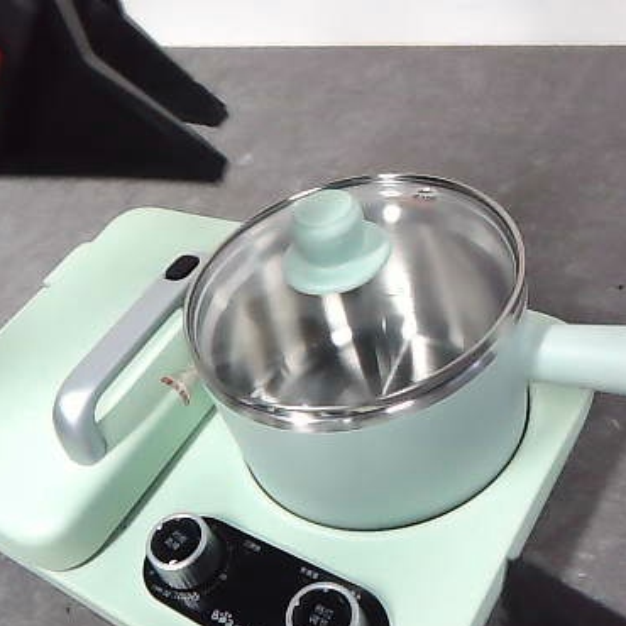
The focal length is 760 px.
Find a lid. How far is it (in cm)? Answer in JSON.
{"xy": [364, 296], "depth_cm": 34.9}
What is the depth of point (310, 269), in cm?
33.4
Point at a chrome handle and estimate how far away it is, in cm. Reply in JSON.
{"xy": [82, 439], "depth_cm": 39.7}
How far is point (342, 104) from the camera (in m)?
0.737
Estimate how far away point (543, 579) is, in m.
0.112
